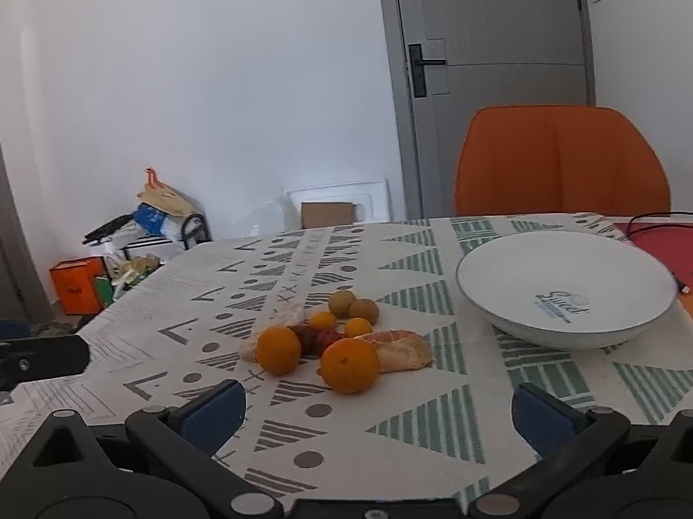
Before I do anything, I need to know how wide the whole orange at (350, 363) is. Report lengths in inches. About 1.6 inches across.
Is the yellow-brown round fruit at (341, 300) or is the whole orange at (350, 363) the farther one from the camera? The yellow-brown round fruit is farther.
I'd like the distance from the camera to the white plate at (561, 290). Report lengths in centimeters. Around 38.3 centimeters.
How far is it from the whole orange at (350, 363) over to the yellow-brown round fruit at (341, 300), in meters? Roughly 0.117 meters in a straight line.
